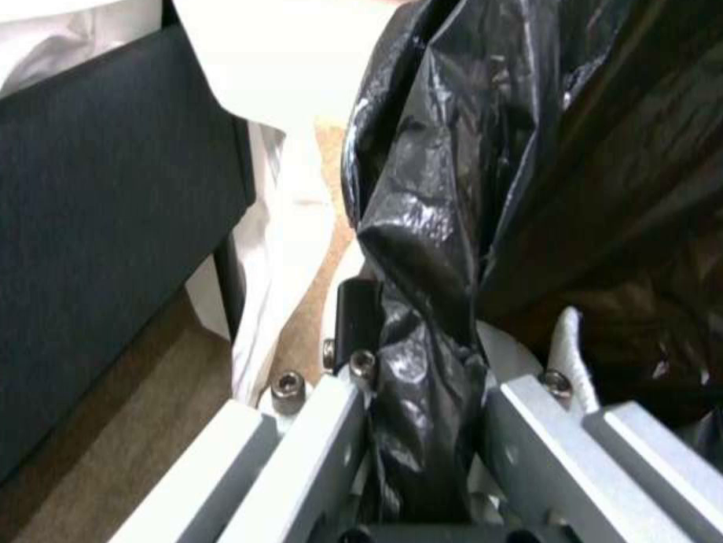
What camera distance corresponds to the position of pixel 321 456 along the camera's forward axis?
74mm

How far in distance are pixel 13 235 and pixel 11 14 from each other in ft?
0.277

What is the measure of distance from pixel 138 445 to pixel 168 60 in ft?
1.096

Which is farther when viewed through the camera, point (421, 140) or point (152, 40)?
point (152, 40)

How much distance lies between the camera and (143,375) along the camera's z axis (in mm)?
487

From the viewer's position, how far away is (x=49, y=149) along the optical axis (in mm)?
207

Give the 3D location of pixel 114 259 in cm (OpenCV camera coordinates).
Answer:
(-17.1, -0.6, 26.2)

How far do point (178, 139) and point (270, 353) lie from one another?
211 mm

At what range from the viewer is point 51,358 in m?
0.239

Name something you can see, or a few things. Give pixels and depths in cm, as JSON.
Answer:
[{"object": "trash bin", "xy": [453, 186], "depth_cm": 9.2}]

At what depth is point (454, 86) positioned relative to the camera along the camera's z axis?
3.84 inches

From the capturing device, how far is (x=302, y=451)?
0.074 metres

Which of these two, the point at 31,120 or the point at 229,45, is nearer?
the point at 31,120

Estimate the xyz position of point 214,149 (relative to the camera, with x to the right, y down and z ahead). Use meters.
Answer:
(-0.123, -0.077, 0.321)

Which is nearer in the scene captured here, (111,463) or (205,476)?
(205,476)

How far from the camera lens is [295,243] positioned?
0.429 m

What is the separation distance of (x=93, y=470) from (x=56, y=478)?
3.6cm

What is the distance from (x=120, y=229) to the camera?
0.260 metres
